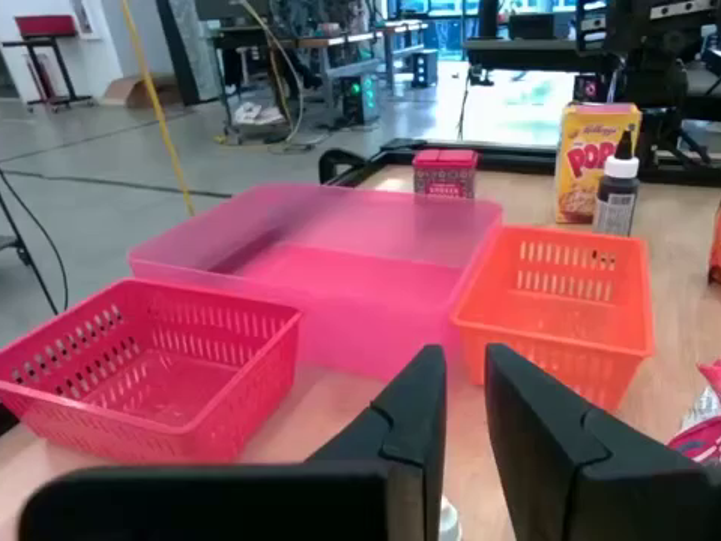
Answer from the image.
Which side of the gripper jaws is the pink tray at (359, 256) on in the image, right or left? -> left
Which horizontal direction in the frame leads the pink tray at (359, 256) to the small dark bottle at (616, 196)? -> right
With a forward move of 20 cm, do the fingertips end up beyond where they'd be level with the small dark bottle at (616, 196)? -> no
